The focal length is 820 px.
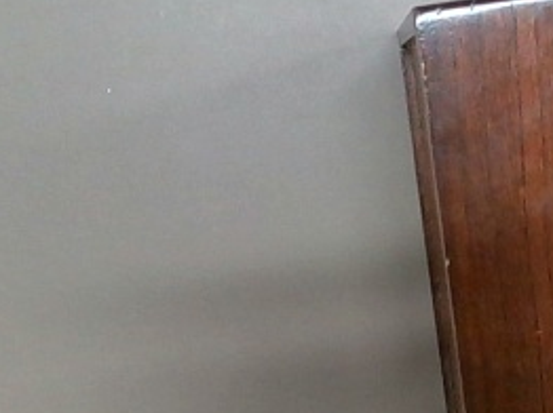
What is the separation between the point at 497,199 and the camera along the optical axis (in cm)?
35.2

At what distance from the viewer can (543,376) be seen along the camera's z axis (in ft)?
1.191

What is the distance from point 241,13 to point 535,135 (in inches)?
10.55

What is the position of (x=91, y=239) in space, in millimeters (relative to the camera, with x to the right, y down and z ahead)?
(-129, 23, 591)

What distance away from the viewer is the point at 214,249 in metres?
0.583

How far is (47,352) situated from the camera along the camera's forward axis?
0.607 meters

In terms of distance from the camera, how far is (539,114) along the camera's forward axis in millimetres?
345

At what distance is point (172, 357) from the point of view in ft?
1.963

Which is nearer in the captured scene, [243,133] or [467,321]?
[467,321]

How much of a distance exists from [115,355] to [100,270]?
6.3cm

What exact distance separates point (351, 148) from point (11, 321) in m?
0.273

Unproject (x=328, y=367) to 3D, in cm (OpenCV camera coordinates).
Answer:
(3.8, 11.5, 58.8)

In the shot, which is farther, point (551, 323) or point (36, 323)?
point (36, 323)

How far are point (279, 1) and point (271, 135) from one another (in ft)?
0.300

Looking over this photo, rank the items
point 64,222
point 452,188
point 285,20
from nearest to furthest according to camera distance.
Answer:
point 452,188, point 285,20, point 64,222

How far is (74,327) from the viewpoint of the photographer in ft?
1.976

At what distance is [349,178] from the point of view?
56.6cm

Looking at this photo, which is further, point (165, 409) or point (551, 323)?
point (165, 409)

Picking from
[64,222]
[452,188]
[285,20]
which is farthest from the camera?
[64,222]

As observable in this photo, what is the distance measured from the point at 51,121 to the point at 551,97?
1.186 ft

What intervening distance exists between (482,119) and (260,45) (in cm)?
24.2

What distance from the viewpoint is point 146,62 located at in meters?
0.567

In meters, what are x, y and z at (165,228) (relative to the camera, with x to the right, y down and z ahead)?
(-0.076, 0.015, 0.584)
